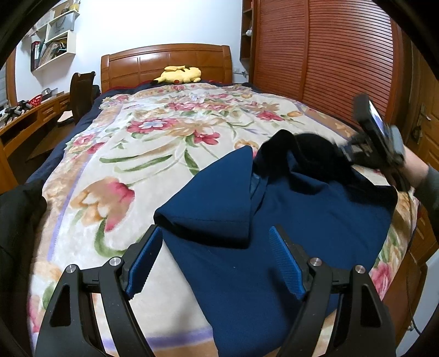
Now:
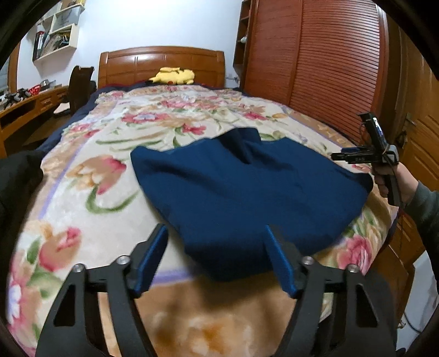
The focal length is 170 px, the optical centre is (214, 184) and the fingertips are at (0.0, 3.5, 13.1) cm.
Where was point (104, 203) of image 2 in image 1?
[114, 243]
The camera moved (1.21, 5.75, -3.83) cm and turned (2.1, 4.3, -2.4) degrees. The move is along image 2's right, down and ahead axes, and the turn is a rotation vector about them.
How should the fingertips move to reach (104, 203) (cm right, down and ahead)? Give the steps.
In image 1: (114, 243)
Lens distortion: too large to triangulate
Depth by eye ≈ 22.8 cm
Right of the camera ≈ -17.6 cm
Down from the camera ≈ 3.0 cm
From the fingertips = (right, down, depth) - fingertips = (-17.6, 3.0, 22.8) - (0.0, 3.5, 13.1) = (-17.6, -0.5, 9.7) cm
Between the fingers? no
